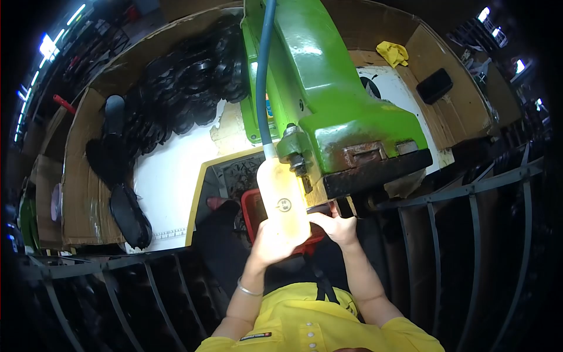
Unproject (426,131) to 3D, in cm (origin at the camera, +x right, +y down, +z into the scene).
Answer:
(51.9, -17.8, 47.5)

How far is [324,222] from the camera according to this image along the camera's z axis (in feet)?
0.943

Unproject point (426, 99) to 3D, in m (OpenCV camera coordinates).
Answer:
(0.589, -0.330, 0.502)

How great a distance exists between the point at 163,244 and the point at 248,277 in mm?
283

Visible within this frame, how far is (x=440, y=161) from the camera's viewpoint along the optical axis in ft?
1.487

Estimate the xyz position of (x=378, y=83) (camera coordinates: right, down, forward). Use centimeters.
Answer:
(34.9, -35.2, 51.6)

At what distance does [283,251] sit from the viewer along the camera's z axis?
289 mm

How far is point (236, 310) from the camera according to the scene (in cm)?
32.6

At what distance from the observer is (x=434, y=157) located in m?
0.457

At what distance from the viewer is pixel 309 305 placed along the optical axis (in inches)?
12.86

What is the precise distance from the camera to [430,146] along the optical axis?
463 mm

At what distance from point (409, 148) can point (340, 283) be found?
489 millimetres

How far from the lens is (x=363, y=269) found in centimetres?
31.9

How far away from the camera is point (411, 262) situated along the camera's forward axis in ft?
2.424
